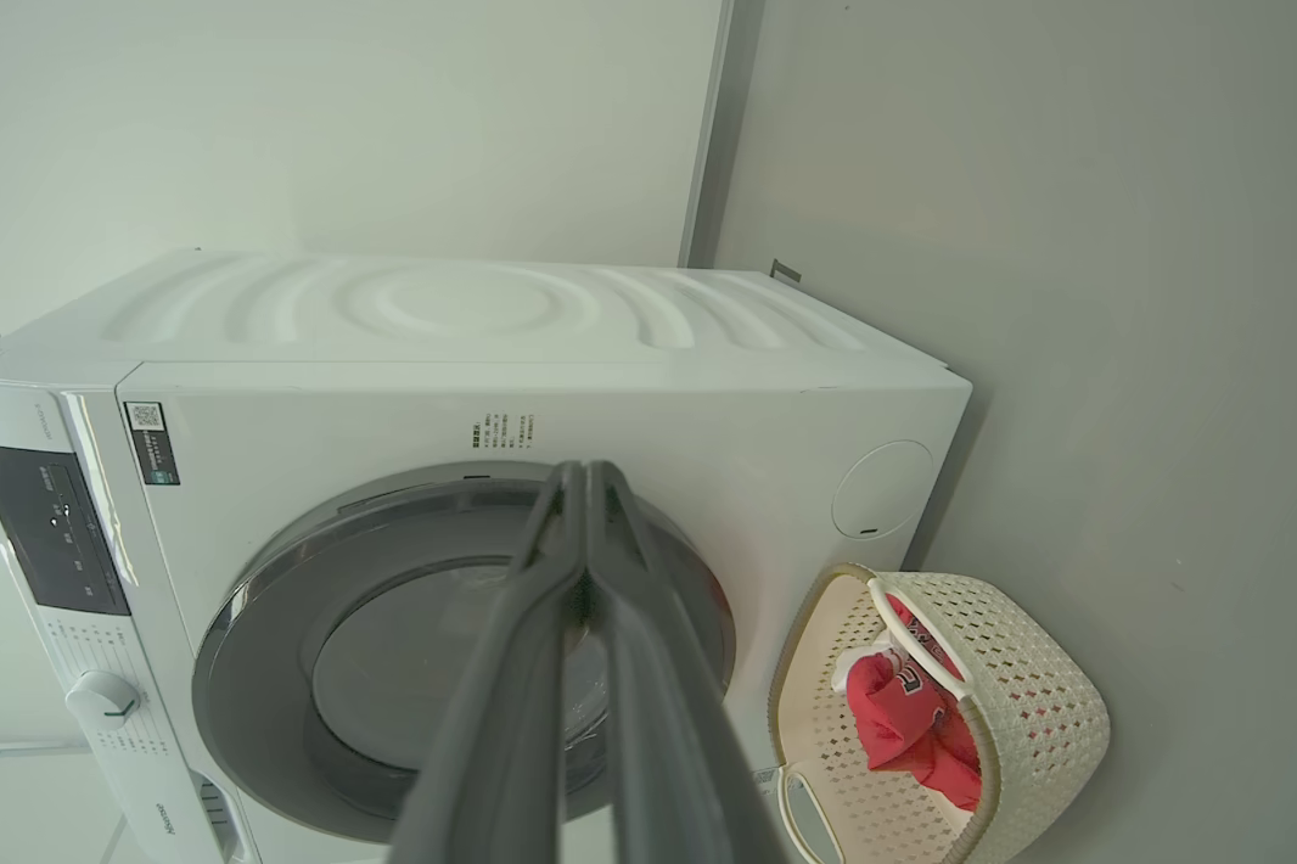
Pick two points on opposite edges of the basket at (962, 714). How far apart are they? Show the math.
Real size ≈ 28.0 cm
Endpoints: (770, 714), (1106, 714)
Size in pixels = 1106 - 770 = 336 px
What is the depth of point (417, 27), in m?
0.773
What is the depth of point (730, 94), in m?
0.889
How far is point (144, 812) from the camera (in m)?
0.580
